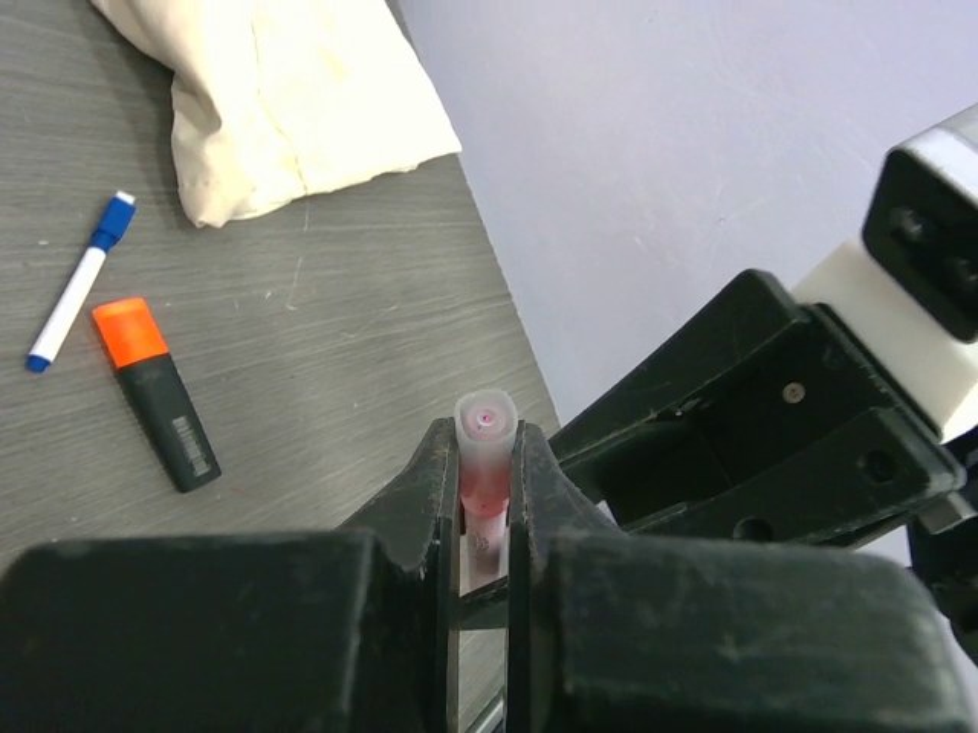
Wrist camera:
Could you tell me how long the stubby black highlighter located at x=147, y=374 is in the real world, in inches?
4.1 inches
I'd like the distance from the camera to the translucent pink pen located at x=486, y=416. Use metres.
0.120 metres
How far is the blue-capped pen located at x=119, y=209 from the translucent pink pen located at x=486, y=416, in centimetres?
30.4 centimetres
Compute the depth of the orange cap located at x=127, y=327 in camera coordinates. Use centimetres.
30.7 centimetres
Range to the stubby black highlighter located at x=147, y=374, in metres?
0.307 metres
